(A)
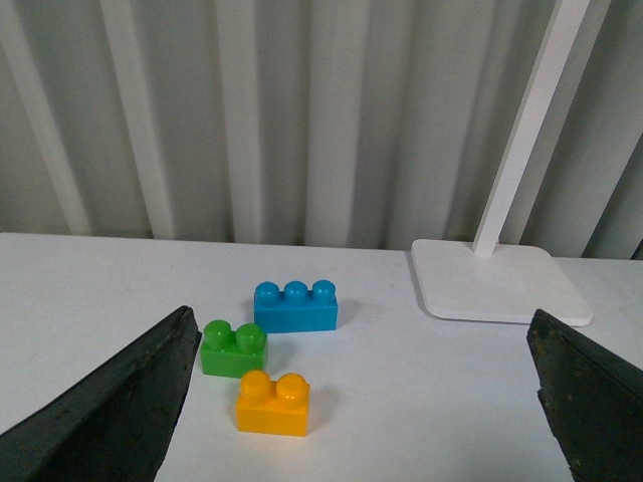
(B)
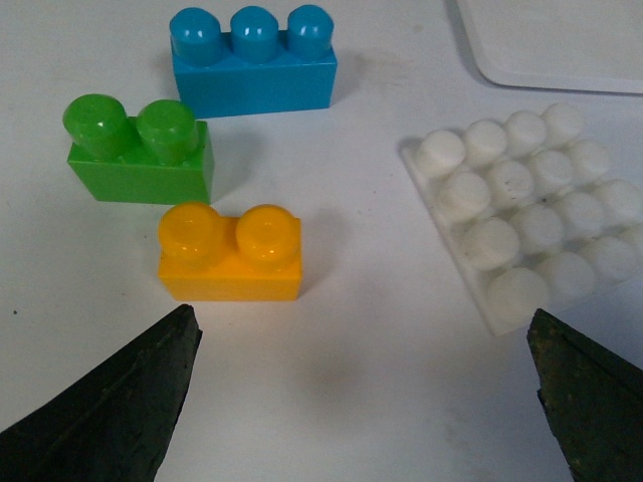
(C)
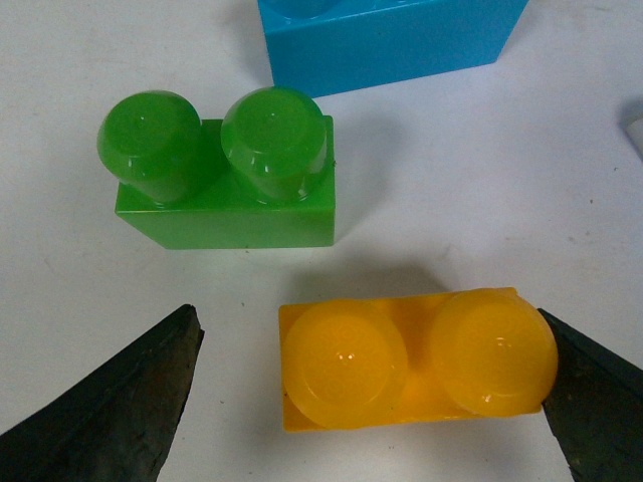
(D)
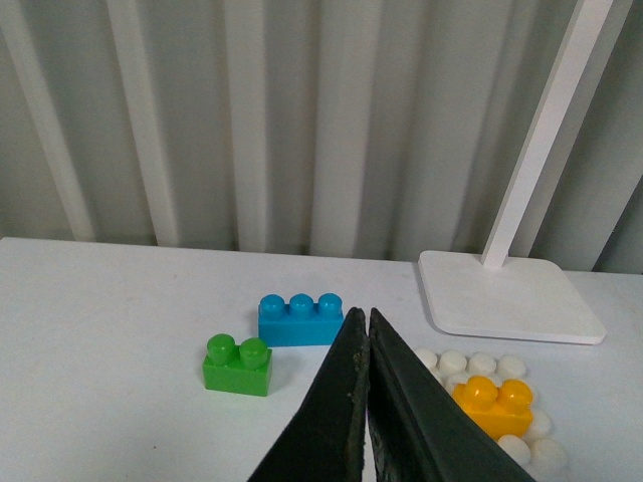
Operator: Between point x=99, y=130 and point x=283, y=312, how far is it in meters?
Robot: Looks like 0.421 m.
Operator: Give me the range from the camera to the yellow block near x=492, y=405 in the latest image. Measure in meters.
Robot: Looks like 0.357 m.
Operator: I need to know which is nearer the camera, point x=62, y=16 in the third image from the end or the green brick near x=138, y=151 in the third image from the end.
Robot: The green brick near x=138, y=151 in the third image from the end, I think.
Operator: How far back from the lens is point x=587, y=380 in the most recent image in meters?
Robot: Estimated at 0.459 m.
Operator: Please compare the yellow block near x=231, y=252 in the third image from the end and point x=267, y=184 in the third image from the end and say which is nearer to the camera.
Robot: The closer one is the yellow block near x=231, y=252 in the third image from the end.
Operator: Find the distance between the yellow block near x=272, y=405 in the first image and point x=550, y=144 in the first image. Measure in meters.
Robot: I get 0.519 m.
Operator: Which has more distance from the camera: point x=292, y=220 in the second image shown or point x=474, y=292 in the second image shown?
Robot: Point x=474, y=292 in the second image shown is more distant.
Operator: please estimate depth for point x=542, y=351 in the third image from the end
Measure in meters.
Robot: It's about 0.094 m away.
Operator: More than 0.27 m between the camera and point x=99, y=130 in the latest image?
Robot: Yes
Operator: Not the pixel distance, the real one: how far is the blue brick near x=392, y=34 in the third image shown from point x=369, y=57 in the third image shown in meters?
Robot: roughly 0.012 m
